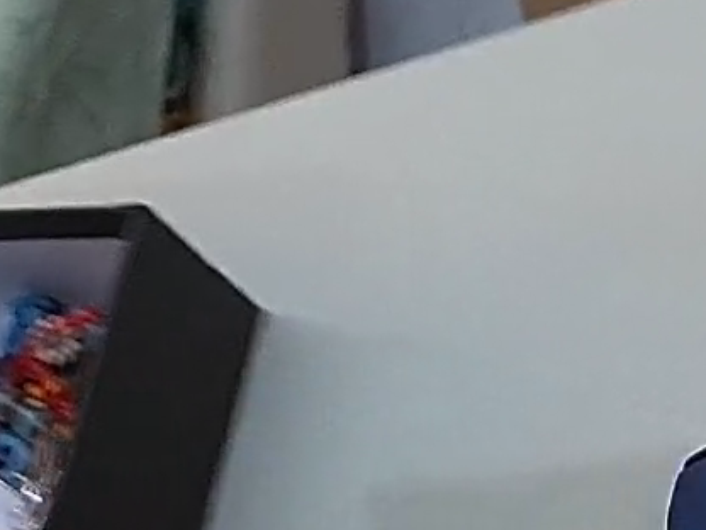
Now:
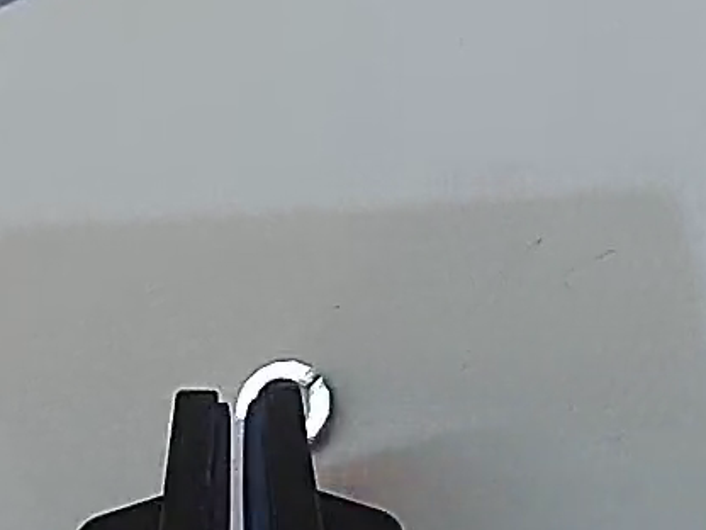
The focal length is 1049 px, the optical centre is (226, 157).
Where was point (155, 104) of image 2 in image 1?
[684, 75]
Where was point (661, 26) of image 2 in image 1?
out of view
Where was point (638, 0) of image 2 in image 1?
out of view
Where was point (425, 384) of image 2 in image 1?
out of view
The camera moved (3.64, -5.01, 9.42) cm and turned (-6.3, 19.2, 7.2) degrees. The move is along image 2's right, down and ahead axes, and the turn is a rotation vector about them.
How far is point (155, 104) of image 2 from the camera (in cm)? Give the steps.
In image 1: (684, 75)
Lens distortion: too large to triangulate
Depth ≈ 17.6 cm
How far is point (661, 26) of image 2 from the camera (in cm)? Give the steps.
In image 1: out of view, so can't triangulate
Depth ≈ 15.0 cm
